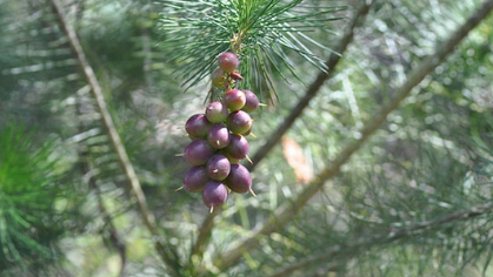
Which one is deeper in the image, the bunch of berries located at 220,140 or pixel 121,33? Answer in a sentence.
Of the two, pixel 121,33 and the bunch of berries located at 220,140, the farther is pixel 121,33.
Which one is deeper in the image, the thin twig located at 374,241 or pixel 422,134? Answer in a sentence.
Of the two, pixel 422,134 and the thin twig located at 374,241, the farther is pixel 422,134.
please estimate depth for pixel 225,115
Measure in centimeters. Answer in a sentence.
From the viewpoint of this photo, pixel 225,115 is 42.4 cm away.
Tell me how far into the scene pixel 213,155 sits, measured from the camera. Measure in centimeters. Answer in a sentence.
Relative to the camera, pixel 213,155 sits at a depth of 42.4 cm.
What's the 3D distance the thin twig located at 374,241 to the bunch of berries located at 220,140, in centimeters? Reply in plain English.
Straight-line distance, the thin twig located at 374,241 to the bunch of berries located at 220,140: 20.4 cm.
